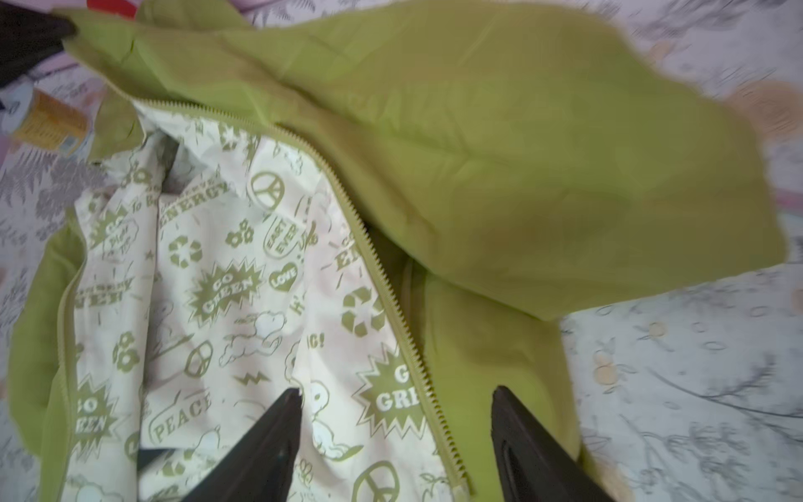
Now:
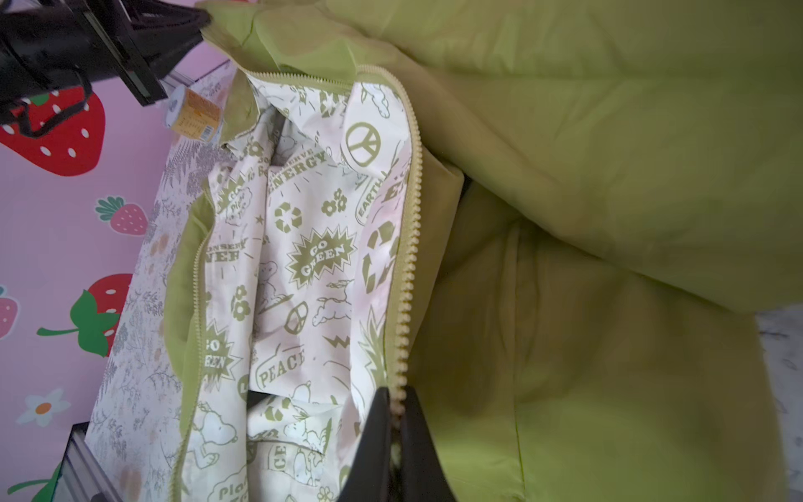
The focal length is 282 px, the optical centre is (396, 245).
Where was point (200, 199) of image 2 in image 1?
[63, 231]
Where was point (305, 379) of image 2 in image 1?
[213, 424]
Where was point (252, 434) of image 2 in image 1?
[145, 497]
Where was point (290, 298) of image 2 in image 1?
[190, 338]
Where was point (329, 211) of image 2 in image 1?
[234, 243]
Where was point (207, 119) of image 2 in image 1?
[68, 128]
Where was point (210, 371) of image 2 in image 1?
[84, 436]
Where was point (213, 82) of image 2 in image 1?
[76, 81]
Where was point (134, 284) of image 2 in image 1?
out of view
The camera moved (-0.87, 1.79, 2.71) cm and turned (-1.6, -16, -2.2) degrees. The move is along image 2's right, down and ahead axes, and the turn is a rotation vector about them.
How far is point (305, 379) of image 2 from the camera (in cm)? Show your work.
Same point in image 1: (213, 424)
Lens distortion: small, but non-square pixels can throw off triangulation
Estimated depth ~ 22.3 cm
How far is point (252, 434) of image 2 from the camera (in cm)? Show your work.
Same point in image 1: (145, 497)
Lens distortion: small, but non-square pixels can throw off triangulation
Estimated depth ~ 24.4 cm
